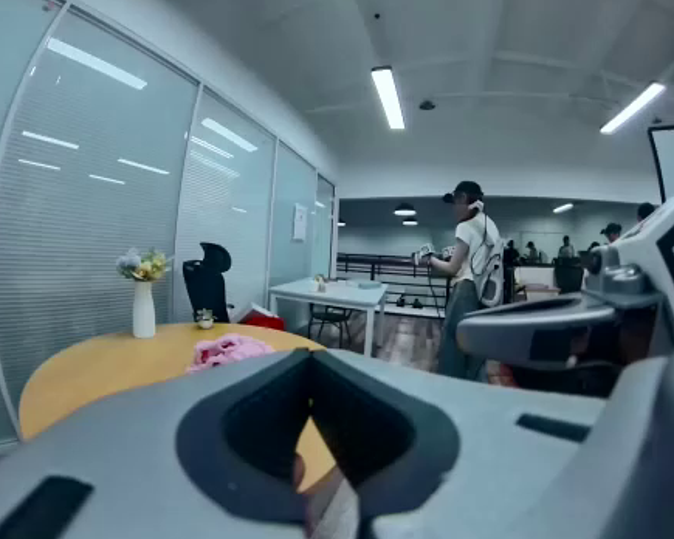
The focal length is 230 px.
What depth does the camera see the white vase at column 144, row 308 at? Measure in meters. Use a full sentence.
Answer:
From the lens, the white vase at column 144, row 308 is about 0.76 meters away.
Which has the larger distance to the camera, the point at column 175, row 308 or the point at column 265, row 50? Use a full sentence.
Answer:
Between the point at column 175, row 308 and the point at column 265, row 50, the more distant from the lens is the point at column 265, row 50.
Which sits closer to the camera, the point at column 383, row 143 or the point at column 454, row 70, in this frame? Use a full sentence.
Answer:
Of the point at column 383, row 143 and the point at column 454, row 70, nearest the camera position is the point at column 454, row 70.
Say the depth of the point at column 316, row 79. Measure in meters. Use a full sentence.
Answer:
The distance between the lens and the point at column 316, row 79 is 2.54 meters.
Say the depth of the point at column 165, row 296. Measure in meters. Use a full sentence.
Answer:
The distance from the camera to the point at column 165, row 296 is 1.31 meters.
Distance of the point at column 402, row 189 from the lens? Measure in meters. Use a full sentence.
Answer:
From the look of it, the point at column 402, row 189 is 3.85 meters from the camera.
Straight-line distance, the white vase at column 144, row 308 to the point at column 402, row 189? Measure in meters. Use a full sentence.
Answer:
Taking depth into account, the white vase at column 144, row 308 and the point at column 402, row 189 are 3.94 meters apart.
